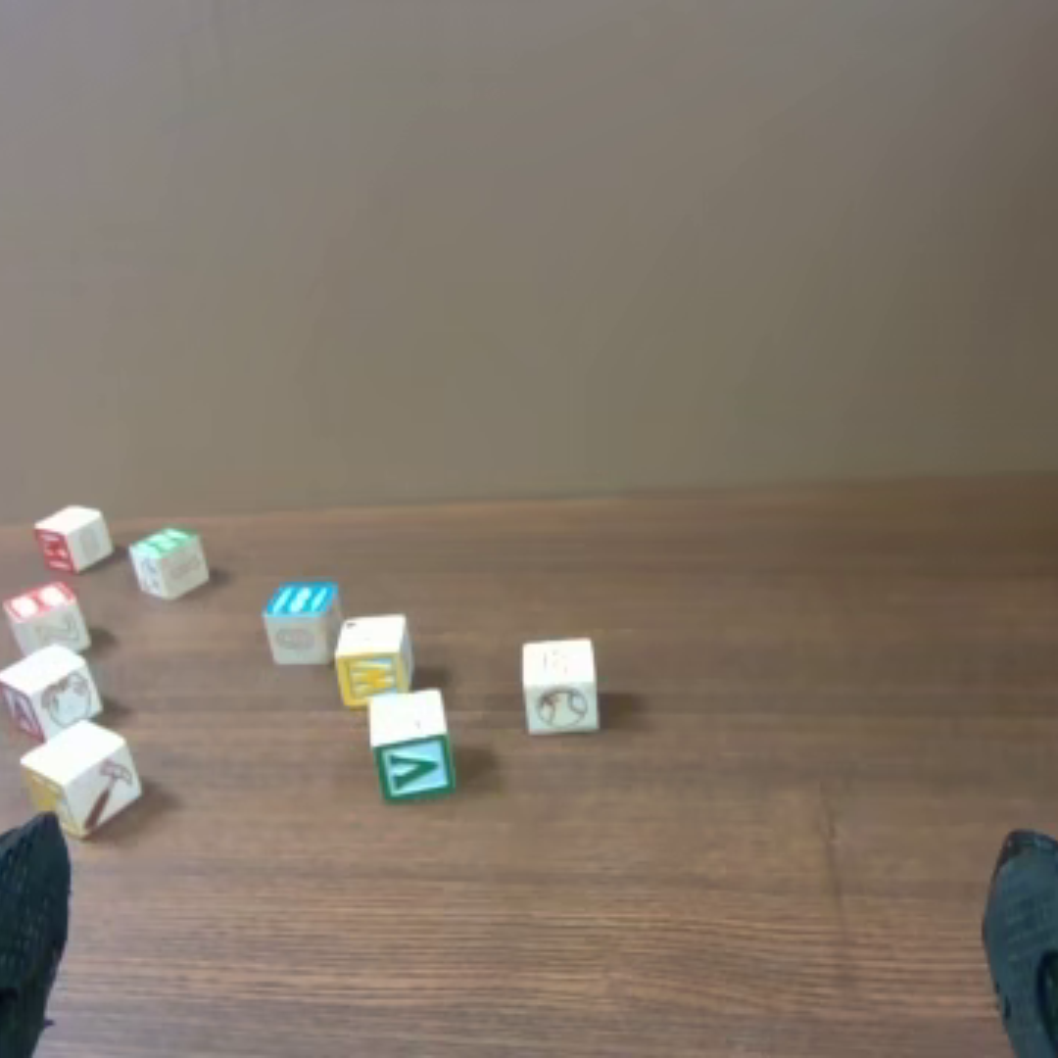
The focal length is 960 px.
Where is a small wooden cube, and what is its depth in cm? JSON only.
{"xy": [77, 768], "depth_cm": 36.8}
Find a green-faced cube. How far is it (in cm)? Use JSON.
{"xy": [409, 745], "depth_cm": 36.9}
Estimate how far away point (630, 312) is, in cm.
57.6
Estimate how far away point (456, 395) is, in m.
0.61
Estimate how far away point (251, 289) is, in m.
0.59
